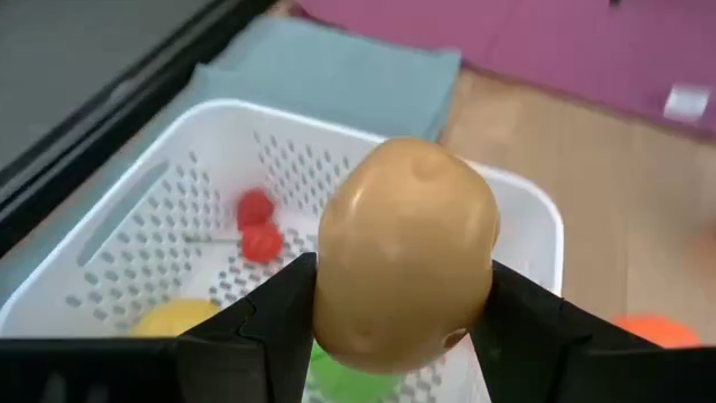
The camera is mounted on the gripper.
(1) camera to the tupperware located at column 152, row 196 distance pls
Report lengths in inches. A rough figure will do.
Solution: 7
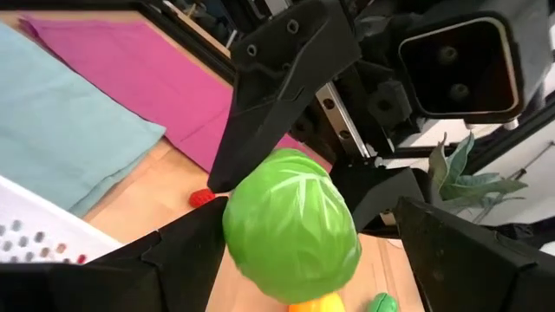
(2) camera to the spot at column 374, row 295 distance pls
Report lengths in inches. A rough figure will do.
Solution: 16
